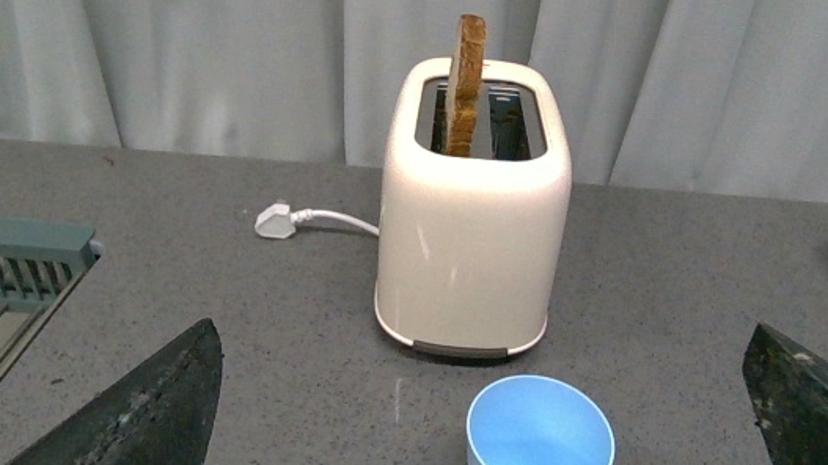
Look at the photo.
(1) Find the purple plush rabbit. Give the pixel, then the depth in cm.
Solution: No purple plush rabbit in view, so I can't say.
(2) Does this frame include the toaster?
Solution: Yes.
